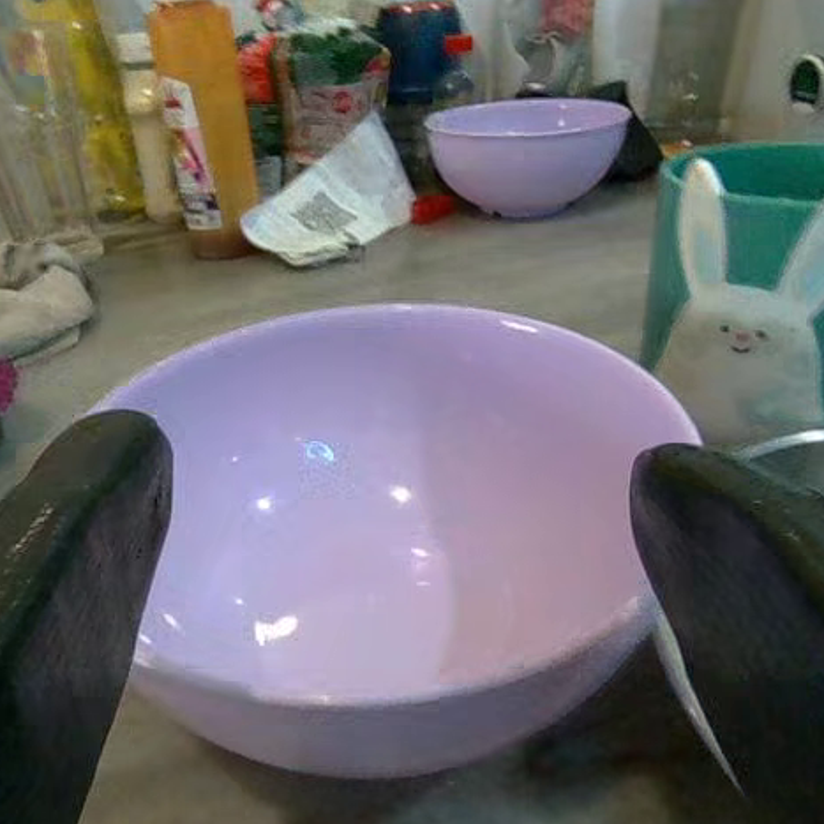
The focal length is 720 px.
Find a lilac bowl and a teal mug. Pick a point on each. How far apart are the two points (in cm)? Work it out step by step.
Lilac bowl: at (517, 157), depth ≈ 47.2 cm
Teal mug: at (784, 307), depth ≈ 19.8 cm
Offset in the image plane ≈ 13.9 cm
Depth offset = 47.2 - 19.8 = 27.4 cm
Total distance = √(offset in the image plane² + depth offset²) = √(13.9² + 27.4²) = 30.7 cm
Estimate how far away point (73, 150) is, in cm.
53.0
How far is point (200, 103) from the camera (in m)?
0.44
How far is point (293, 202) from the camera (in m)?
0.51
